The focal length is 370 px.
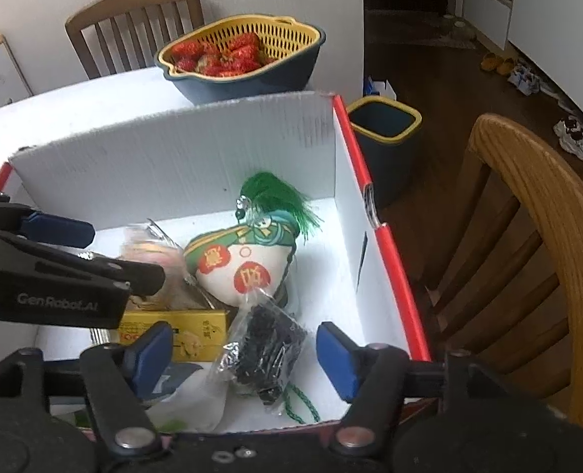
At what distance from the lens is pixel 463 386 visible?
73 mm

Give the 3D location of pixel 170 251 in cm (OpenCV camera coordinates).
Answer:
(-7.7, 0.9, 23.1)

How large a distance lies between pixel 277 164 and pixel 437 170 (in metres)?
1.273

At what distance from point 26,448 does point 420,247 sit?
4.071ft

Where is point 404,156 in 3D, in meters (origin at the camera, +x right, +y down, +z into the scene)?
(0.367, -0.259, 1.161)

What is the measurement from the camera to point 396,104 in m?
1.199

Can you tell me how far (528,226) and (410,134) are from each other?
581mm

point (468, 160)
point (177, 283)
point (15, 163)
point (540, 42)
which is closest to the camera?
point (177, 283)

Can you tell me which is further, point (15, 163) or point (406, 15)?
point (406, 15)

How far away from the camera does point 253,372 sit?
0.191 m

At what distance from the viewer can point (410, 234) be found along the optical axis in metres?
1.221

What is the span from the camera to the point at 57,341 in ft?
0.848

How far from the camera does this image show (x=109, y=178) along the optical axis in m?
0.286

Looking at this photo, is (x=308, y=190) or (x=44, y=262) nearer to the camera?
(x=44, y=262)

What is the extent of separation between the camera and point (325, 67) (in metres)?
1.272

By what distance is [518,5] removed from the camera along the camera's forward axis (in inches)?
63.67

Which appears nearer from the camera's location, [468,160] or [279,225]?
[279,225]

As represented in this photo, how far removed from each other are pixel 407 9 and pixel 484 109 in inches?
50.23

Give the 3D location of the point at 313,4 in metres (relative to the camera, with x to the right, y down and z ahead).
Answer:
(0.095, -0.769, 1.075)

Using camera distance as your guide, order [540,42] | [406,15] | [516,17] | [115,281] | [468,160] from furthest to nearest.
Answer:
1. [406,15]
2. [516,17]
3. [540,42]
4. [468,160]
5. [115,281]

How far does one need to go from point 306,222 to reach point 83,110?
40.9cm

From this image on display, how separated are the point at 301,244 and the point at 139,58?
1.125 meters

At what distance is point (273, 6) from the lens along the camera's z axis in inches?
42.10
